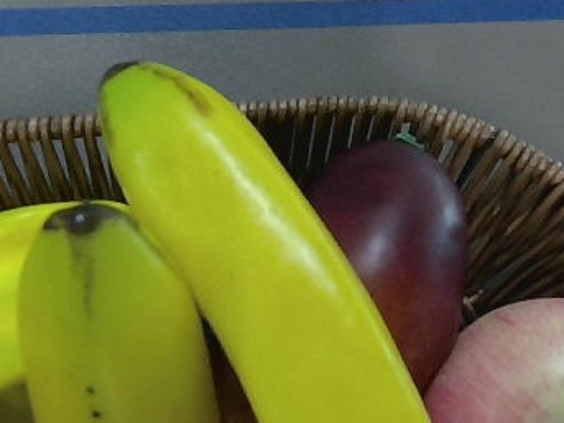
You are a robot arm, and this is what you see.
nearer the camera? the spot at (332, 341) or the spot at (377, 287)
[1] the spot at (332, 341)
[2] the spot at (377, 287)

[1]

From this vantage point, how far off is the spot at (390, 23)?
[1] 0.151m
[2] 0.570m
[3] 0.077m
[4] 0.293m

[4]

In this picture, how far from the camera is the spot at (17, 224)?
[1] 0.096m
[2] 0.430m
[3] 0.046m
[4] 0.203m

[4]

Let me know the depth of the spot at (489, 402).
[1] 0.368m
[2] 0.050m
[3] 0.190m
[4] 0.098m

[3]

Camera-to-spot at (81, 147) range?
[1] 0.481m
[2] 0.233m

[2]

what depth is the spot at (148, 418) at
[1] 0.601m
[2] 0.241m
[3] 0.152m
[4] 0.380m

[3]

